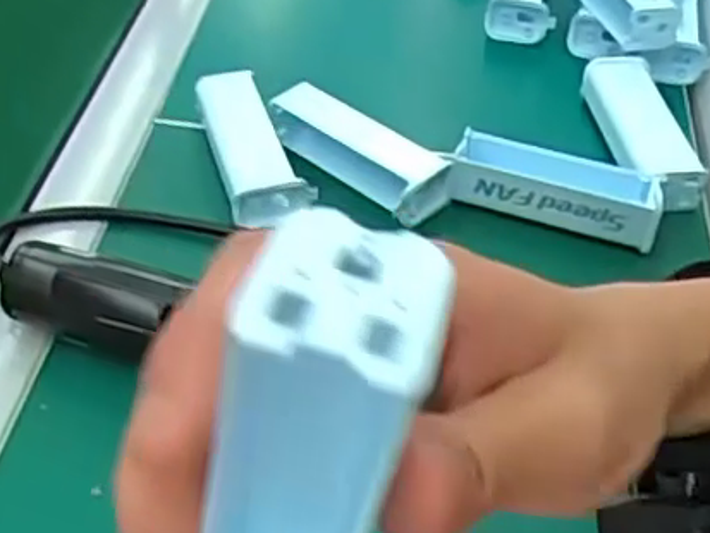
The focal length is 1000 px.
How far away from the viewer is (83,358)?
0.425 m

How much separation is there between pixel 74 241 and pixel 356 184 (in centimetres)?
14.6

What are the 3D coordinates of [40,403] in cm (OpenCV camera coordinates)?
(-13.0, 5.6, 40.9)

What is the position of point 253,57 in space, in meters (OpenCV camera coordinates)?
(-0.091, -0.188, 0.901)

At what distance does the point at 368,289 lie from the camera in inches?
5.40

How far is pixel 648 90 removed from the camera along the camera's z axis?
1.863 feet

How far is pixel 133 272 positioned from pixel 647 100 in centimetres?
31.2

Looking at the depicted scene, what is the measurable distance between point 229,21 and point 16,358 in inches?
20.46

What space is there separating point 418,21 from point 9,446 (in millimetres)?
590

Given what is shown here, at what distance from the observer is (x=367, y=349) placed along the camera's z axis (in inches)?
5.03

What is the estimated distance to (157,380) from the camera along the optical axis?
0.143 metres

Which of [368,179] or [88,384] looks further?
[368,179]

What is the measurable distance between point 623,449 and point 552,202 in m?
0.306

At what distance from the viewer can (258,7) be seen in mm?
870

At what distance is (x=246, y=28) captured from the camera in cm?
88.4

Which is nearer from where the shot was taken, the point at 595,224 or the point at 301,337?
the point at 301,337

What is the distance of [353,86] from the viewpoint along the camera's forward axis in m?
0.913

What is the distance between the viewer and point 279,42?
889 mm

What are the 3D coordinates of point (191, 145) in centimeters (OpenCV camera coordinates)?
(-9.2, -6.8, 56.2)

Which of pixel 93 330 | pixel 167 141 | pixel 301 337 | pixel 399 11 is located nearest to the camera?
pixel 301 337

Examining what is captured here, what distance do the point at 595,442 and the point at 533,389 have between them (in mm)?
15

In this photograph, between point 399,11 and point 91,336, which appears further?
point 399,11

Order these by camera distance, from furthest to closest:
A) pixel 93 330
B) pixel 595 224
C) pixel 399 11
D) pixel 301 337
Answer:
pixel 399 11, pixel 595 224, pixel 93 330, pixel 301 337
